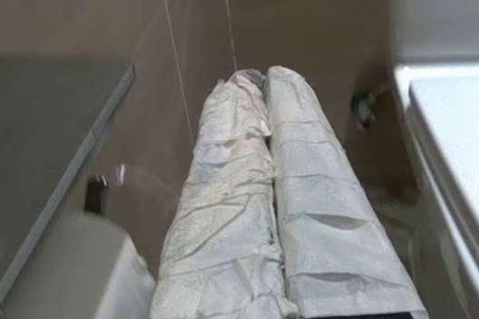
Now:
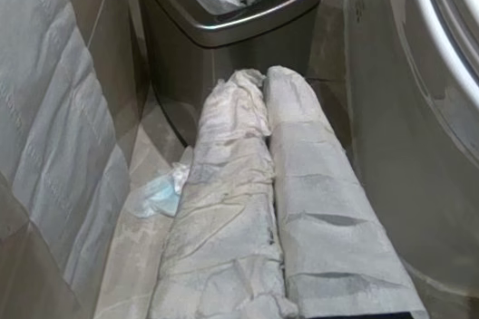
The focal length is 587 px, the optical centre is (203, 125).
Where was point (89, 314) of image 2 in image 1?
out of view
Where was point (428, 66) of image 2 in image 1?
out of view
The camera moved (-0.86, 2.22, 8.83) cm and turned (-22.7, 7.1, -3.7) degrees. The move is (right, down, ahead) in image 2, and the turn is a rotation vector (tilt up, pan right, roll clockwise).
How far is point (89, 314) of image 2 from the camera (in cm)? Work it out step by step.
In image 1: out of view, so can't triangulate
Estimated depth ~ 71.6 cm
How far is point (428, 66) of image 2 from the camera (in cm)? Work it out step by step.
In image 1: out of view, so can't triangulate
Estimated depth ~ 46.7 cm
